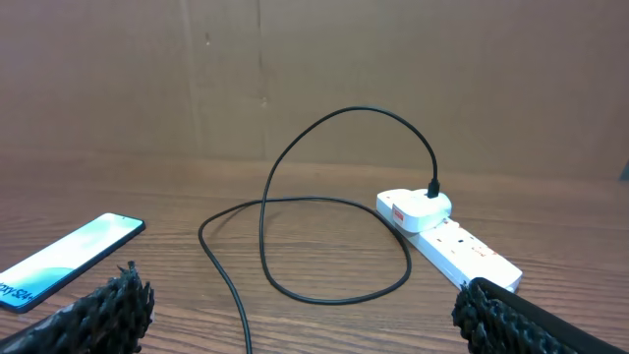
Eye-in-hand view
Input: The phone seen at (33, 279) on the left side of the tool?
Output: Yes
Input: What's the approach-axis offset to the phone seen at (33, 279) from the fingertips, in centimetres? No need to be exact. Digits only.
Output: 19
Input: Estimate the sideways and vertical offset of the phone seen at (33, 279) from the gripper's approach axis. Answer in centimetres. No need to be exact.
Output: left: 30, down: 17
